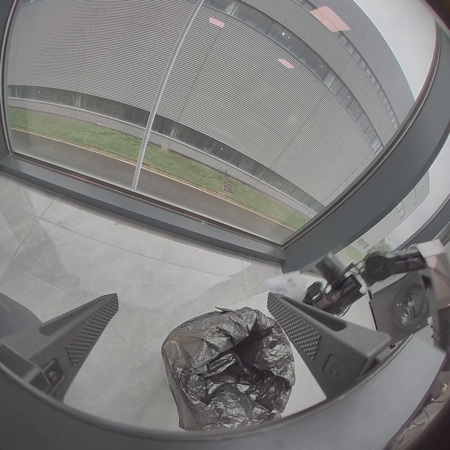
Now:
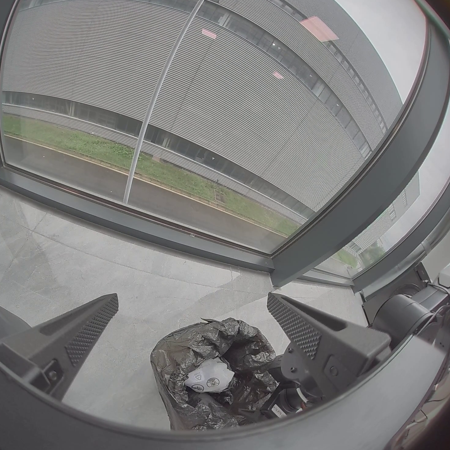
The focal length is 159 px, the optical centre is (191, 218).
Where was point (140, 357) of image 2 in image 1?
[149, 348]
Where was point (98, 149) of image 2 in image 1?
[106, 140]
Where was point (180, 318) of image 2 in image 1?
[187, 308]
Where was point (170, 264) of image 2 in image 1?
[178, 255]
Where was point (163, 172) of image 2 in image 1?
[172, 162]
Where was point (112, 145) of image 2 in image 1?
[120, 135]
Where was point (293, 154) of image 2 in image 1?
[303, 145]
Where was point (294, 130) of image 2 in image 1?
[304, 120]
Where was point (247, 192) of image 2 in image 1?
[256, 183]
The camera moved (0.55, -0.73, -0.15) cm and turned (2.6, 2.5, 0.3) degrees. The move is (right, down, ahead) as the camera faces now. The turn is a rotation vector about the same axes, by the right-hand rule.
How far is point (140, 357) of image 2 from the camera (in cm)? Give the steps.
Same point in image 1: (149, 348)
Lens distortion: too large to triangulate
Depth ≈ 32.3 cm
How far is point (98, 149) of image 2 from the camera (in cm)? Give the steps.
Same point in image 1: (106, 140)
Lens distortion: too large to triangulate
Depth ≈ 43.7 cm
